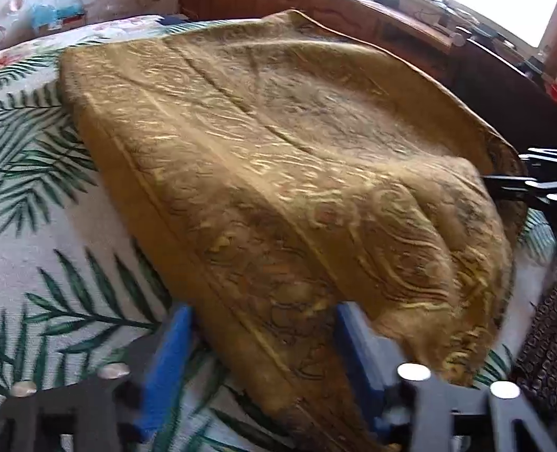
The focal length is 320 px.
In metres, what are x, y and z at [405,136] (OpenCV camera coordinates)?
(0.092, -0.065, 0.218)

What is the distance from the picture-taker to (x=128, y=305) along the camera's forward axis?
0.392ft

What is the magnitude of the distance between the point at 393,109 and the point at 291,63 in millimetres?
94

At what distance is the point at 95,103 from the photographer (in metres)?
0.167

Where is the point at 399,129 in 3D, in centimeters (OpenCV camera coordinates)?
(9.1, -7.2, 22.4)

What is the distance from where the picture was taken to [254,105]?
0.205 m

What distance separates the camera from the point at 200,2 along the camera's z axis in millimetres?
1604

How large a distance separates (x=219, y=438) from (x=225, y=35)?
1.045 ft

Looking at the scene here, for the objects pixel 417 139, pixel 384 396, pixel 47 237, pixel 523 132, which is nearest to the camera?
pixel 384 396

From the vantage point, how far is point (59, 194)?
0.143 metres

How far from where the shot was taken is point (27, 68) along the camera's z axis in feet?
0.727

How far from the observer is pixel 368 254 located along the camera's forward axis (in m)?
0.114

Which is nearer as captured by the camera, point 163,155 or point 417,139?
point 163,155

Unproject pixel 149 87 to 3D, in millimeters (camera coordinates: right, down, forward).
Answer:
(-86, -94, 194)

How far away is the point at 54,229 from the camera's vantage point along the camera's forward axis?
0.131 metres

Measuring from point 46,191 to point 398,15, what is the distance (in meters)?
1.357

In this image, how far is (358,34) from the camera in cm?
111.0

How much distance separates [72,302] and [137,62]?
0.195m

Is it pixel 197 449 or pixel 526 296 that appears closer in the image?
pixel 197 449

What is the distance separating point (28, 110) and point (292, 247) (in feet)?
0.738

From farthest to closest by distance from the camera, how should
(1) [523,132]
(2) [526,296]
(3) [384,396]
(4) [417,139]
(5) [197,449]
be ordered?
(1) [523,132]
(4) [417,139]
(2) [526,296]
(5) [197,449]
(3) [384,396]

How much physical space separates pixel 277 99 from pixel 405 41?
3.610 ft

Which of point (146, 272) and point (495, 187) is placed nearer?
point (146, 272)
